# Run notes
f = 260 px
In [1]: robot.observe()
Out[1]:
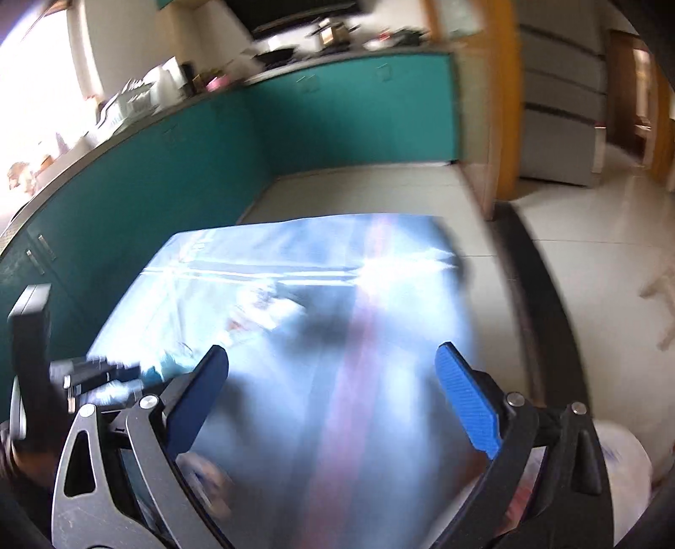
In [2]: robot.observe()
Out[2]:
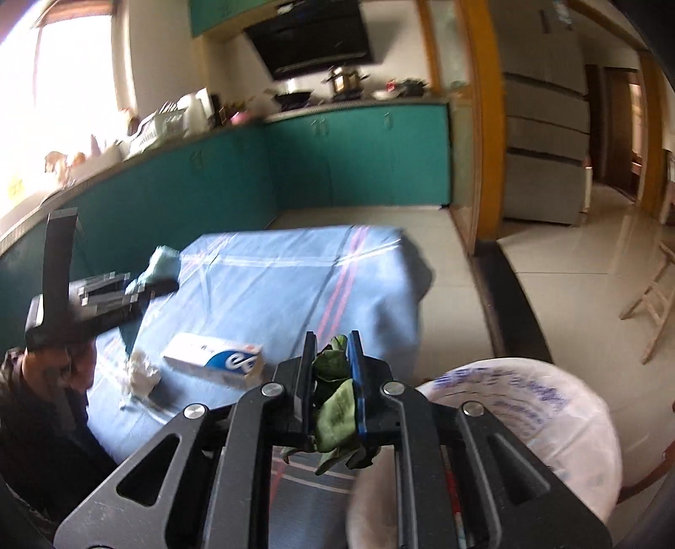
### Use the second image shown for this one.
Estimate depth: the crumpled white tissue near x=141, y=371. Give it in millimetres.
225

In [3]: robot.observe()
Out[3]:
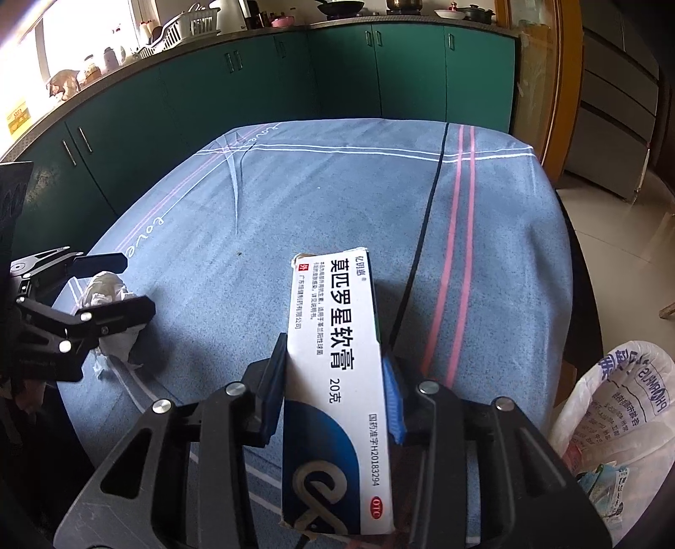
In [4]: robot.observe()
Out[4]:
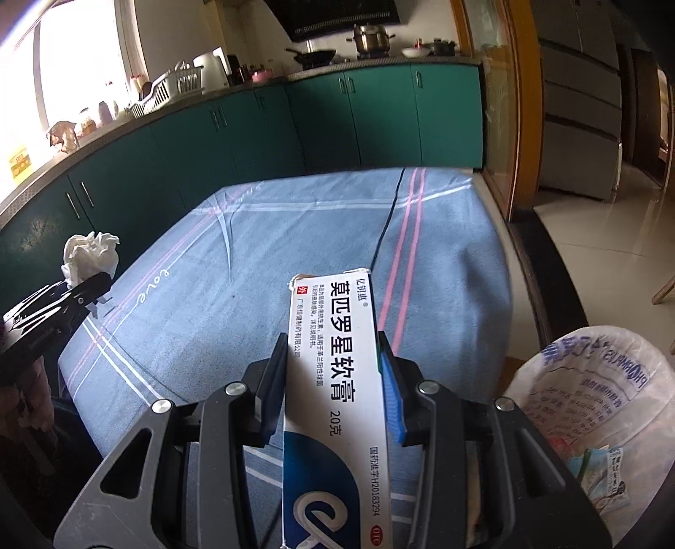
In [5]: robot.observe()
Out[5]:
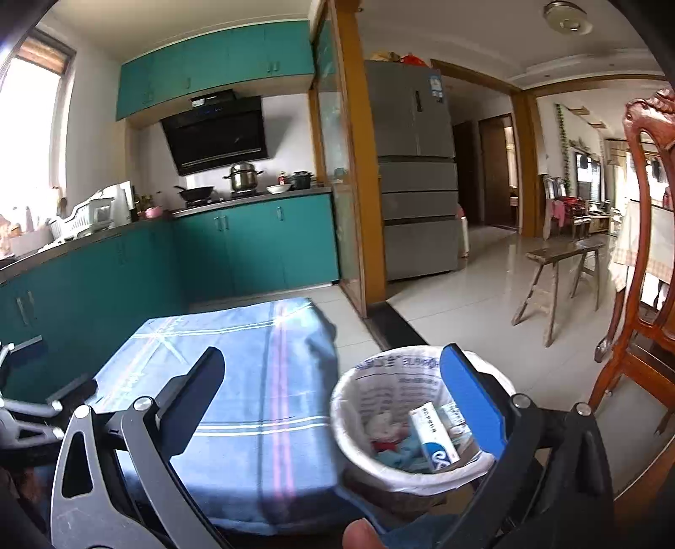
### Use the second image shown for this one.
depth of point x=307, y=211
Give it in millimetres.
1978

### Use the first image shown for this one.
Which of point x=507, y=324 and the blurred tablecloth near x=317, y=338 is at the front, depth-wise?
blurred tablecloth near x=317, y=338

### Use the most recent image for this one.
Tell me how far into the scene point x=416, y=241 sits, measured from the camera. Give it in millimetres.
1993

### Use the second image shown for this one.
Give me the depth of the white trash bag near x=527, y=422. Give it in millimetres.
223

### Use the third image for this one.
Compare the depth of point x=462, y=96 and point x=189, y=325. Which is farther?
point x=462, y=96

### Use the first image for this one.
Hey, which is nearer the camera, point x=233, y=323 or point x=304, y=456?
point x=304, y=456

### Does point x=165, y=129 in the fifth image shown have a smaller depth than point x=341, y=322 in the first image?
No

